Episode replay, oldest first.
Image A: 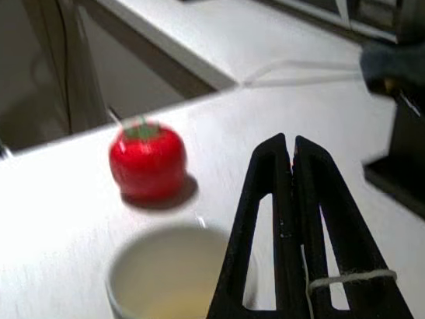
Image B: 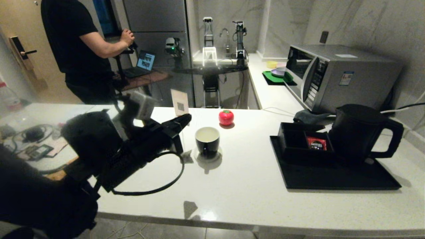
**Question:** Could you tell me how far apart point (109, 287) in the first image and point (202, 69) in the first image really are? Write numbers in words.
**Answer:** Fifty-six centimetres

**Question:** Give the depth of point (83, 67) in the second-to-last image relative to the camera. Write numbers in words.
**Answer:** One hundred fifty-nine centimetres

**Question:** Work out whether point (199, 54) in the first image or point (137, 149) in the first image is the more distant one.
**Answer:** Point (199, 54) in the first image

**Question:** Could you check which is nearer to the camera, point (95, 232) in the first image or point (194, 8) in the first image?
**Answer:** Point (95, 232) in the first image

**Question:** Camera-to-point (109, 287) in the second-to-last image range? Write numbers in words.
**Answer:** Twenty-nine centimetres

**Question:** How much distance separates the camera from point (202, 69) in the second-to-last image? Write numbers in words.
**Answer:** Eighty-one centimetres

